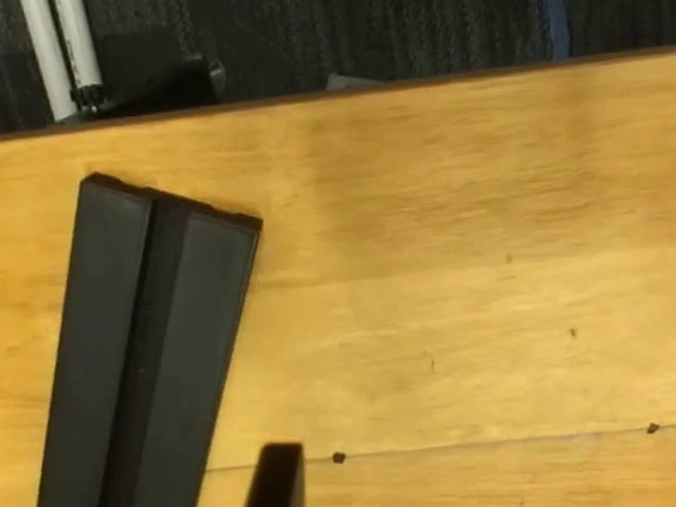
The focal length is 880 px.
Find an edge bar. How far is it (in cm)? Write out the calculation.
Pixel: (152, 365)
Edge pixels: (58, 349), (223, 388)
Size in the image = √((223 − 58)² + (388 − 349)²) = 170 px
Actual size ≈ 6.4 cm
Depth = focal length × actual size / size in the image = 880 × 6.4 / 170 = 33.1 cm
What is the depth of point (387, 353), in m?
0.346
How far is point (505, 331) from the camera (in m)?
0.339
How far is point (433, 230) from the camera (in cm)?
32.4
